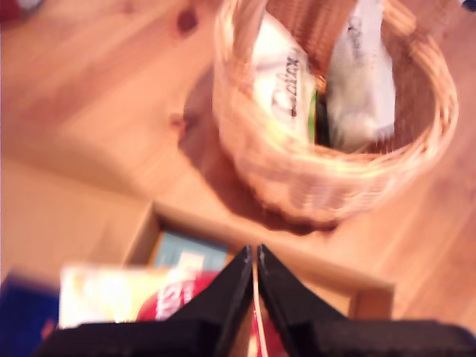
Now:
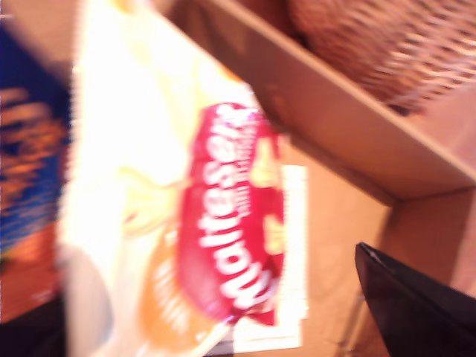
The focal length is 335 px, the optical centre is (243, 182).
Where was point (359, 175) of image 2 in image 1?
[330, 282]
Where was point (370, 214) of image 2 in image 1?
[344, 310]
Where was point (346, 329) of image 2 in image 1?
out of view
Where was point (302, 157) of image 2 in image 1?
hidden
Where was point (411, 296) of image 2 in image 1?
on the gripper
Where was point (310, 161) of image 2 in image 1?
hidden
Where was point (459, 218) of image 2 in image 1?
[387, 316]
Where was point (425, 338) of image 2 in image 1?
on the gripper
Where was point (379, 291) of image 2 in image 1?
on the gripper
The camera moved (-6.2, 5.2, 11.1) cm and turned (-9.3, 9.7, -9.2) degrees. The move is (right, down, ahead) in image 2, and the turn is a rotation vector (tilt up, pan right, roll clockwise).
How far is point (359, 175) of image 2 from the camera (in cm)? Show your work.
In image 1: (330, 282)
Lens distortion: small
Without the rotation = (330, 282) rotated by (9.3, -9.7, 9.2) degrees = (258, 231)
Disparity in x = 258 − 359 = -101 px
Pixels from centre = 258 − 243 = 15 px
Depth = (focal length × move right − pixels from centre × move ahead) ÷ disparity = (335 × (-6.2) − 15 × 11.1) ÷ (-101) = (-2077 − 166.5) ÷ (-101) = -2243.5 ÷ (-101) = 22.2 cm
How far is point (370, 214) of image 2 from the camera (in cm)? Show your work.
In image 1: (344, 310)
Lens distortion: small
Without the rotation = (344, 310) rotated by (9.3, -9.7, 9.2) degrees = (266, 257)
Disparity in x = 266 − 370 = -104 px
Pixels from centre = 266 − 243 = 23 px
Depth = (focal length × move right − pixels from centre × move ahead) ÷ disparity = (335 × (-6.2) − 23 × 11.1) ÷ (-104) = (-2077 − 255.3) ÷ (-104) = -2332.3 ÷ (-104) = 22.4 cm
